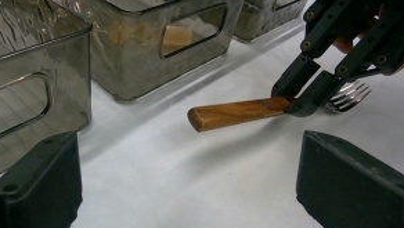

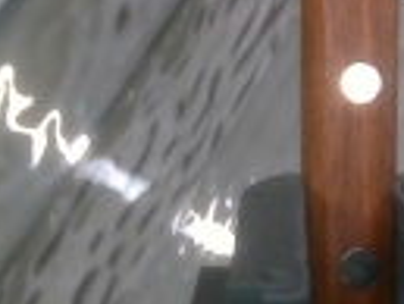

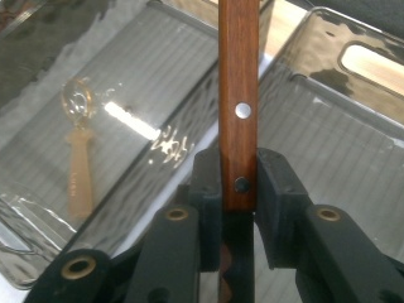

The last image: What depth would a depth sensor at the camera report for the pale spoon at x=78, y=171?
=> roughly 24.5 cm
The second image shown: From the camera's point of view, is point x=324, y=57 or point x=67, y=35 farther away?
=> point x=67, y=35
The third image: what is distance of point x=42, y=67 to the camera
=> roughly 25.6 cm
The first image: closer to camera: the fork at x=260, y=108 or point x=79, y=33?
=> point x=79, y=33
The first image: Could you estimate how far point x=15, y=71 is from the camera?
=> roughly 13.7 cm
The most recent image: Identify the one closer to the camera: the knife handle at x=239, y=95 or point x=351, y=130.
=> the knife handle at x=239, y=95
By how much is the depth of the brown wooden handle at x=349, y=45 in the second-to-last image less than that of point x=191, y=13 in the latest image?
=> 21.9 cm
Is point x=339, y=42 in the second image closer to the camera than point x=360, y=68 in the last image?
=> yes
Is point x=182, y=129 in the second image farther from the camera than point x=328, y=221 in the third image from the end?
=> yes
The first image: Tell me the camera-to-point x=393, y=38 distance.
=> roughly 20.6 cm
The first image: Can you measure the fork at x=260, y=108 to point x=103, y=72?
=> roughly 12.4 cm
